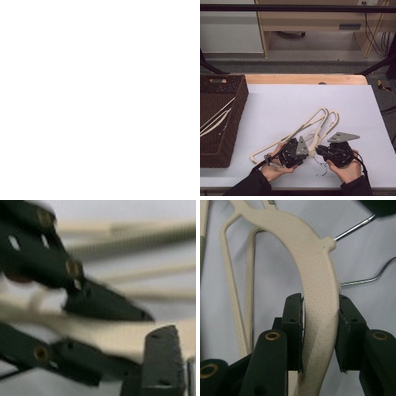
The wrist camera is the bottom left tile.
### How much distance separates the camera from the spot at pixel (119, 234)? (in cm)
25.5cm

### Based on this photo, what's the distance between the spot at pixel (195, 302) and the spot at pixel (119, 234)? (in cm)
7.8cm

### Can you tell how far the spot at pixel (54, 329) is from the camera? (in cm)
18.2cm

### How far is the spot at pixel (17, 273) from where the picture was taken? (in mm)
158mm

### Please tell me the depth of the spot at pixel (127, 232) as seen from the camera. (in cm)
25.2cm

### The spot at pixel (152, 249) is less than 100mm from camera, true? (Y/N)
N

